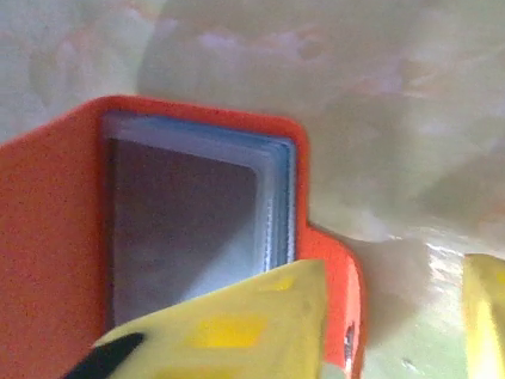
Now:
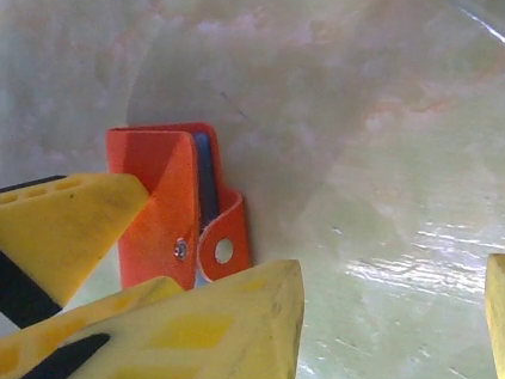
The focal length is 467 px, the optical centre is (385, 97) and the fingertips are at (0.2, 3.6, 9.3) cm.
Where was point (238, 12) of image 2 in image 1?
[271, 27]
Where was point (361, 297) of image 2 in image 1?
out of view
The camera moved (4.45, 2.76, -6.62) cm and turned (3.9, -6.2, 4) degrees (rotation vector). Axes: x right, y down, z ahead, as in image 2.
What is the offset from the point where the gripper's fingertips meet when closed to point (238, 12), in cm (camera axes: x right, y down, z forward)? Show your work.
In image 1: (271, 27)
Lens distortion: small
Corrected for the turn = (271, 27) rotated by (-3.9, 6.2, -4) degrees = (321, 66)
Disparity in x = 321 - 238 = 83 px
Pixels from centre = 321 - 385 = -64 px
Depth = (focal length · move right - pixels from centre · move ahead) / disparity = (467 · 4.45 - (-64) · (-6.62)) / 83 = (2078.15 - 423.68) / 83 = 1654.47 / 83 = 19.9 cm
Right of the camera = (x - centre x) · depth / focal length = (238 - 385) · 19.9 / 467 = -6.3 cm
Down from the camera = (y - centre y) · depth / focal length = (12 - 97) · 19.9 / 467 = -3.6 cm
From the fingertips = (right, down, depth) - fingertips = (-6.3, -3.6, 19.9) - (0.2, 3.6, 9.3) = (-6.5, -7.2, 10.6) cm
Between the fingers? no
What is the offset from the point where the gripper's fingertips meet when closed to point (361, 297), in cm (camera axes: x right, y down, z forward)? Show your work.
In image 1: out of view, so can't triangulate
Depth ≈ 18.3 cm
Right of the camera = (x - centre x) · depth / focal length = (361 - 385) · 18.3 / 467 = -0.9 cm
Down from the camera = (y - centre y) · depth / focal length = (297 - 97) · 18.3 / 467 = 7.8 cm
From the fingertips = (right, down, depth) - fingertips = (-0.9, 7.8, 18.3) - (0.2, 3.6, 9.3) = (-1.1, 4.2, 9.0) cm
Between the fingers? no
